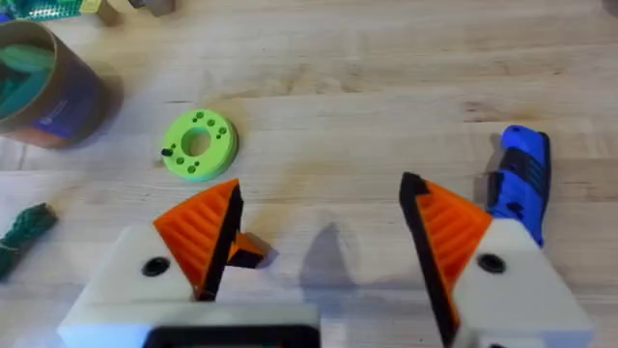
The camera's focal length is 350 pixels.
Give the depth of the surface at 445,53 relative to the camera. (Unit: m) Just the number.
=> 0.434
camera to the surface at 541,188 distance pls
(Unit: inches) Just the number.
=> 13.4
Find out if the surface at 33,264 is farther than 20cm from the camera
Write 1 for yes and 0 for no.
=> 1
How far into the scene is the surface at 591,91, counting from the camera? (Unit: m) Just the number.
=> 0.394
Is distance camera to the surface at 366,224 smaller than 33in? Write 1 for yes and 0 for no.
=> 1
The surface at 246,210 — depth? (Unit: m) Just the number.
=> 0.412
